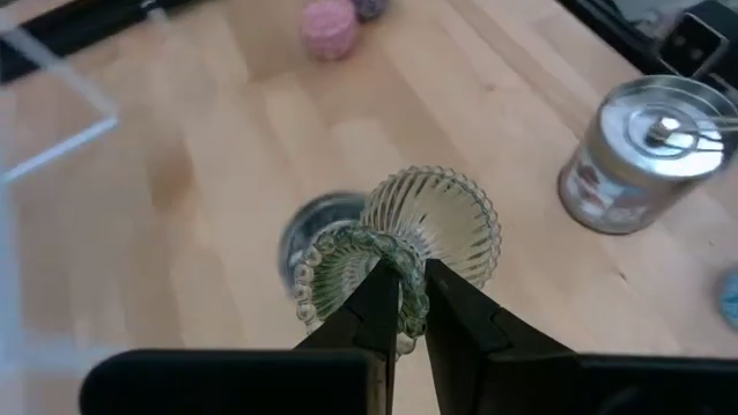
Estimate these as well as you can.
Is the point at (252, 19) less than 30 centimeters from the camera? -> Nope.
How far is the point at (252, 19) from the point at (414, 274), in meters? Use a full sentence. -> The point at (252, 19) and the point at (414, 274) are 0.484 meters apart.
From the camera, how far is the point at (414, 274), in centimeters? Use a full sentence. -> The distance between the lens and the point at (414, 274) is 9.5 centimeters.
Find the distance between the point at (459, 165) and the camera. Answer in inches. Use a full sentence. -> Relative to the camera, the point at (459, 165) sits at a depth of 13.3 inches.
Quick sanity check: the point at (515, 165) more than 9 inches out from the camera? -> Yep.
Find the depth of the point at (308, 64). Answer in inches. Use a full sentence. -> Along the camera's viewing axis, the point at (308, 64) is 16.7 inches out.
